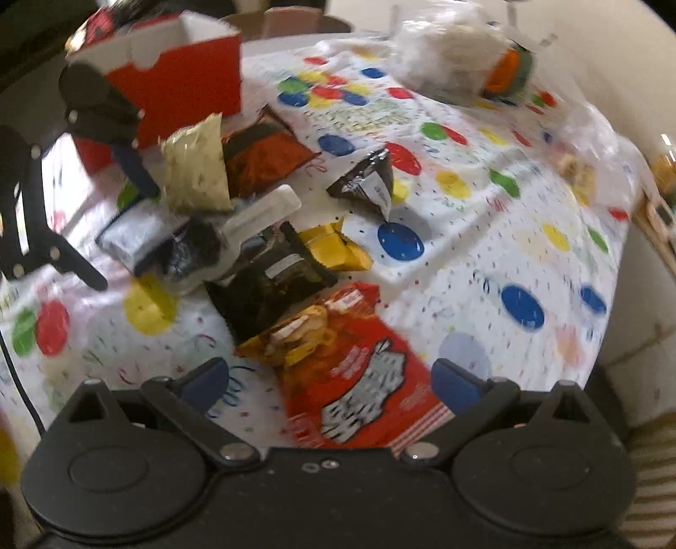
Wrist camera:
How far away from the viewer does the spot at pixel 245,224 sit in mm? ~217 mm
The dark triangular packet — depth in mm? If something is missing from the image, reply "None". ~251 mm
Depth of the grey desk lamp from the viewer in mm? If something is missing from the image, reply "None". None
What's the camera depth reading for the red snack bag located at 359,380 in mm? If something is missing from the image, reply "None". ~168 mm
